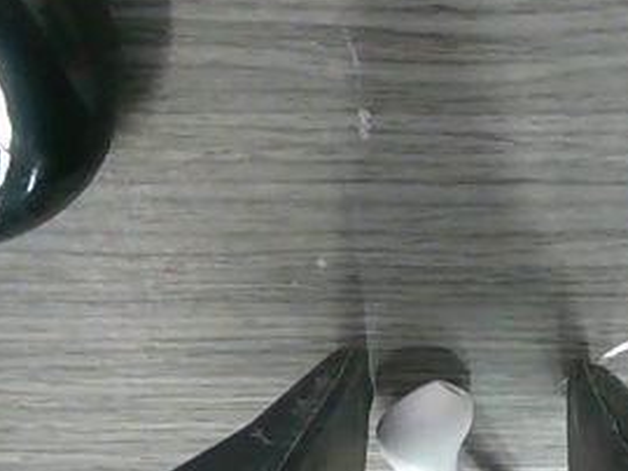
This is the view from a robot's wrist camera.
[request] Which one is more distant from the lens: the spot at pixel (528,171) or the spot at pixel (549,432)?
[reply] spot at pixel (549,432)
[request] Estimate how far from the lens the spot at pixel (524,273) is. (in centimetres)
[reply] 13.8
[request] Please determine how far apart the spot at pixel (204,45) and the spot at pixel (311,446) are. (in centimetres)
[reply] 5.7
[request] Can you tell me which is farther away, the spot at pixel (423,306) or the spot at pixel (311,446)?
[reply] spot at pixel (423,306)
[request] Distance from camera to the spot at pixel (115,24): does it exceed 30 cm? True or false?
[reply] false
